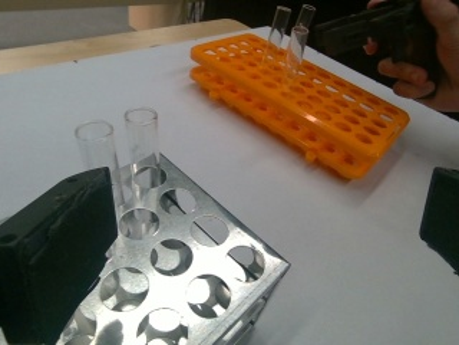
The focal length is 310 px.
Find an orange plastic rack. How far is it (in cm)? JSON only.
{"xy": [329, 118], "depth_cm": 31.4}
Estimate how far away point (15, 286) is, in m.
0.06
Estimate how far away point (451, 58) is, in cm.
31.0
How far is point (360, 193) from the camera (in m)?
0.31
